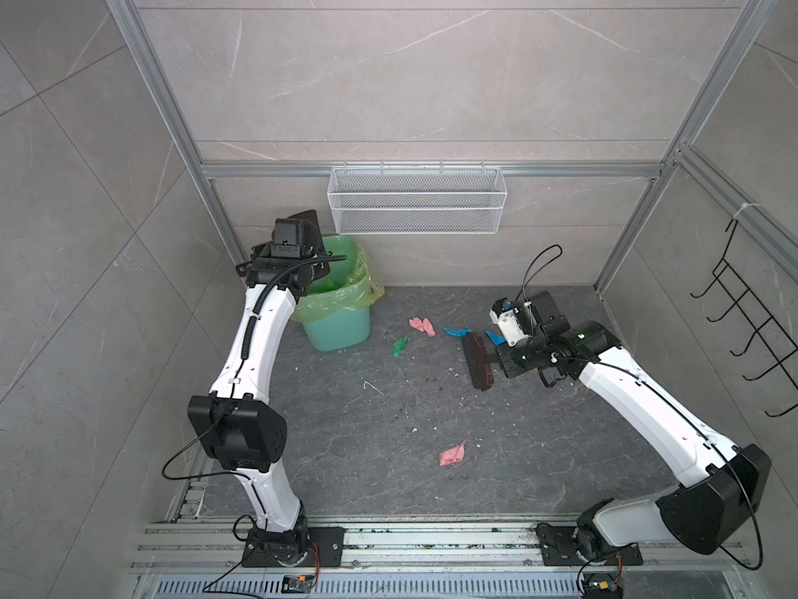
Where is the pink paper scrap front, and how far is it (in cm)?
(455, 453), 87.5 cm
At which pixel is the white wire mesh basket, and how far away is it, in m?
(359, 206), 0.955 m
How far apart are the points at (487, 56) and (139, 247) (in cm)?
82.4
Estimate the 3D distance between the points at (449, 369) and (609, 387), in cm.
56.0
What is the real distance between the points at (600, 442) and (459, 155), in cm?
80.0
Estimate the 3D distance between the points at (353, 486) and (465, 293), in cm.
68.3
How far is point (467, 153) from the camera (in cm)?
92.1
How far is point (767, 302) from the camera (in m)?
0.699
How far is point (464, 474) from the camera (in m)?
0.849
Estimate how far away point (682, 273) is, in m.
0.923
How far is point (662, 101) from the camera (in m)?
0.836
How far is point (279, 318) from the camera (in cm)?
54.5
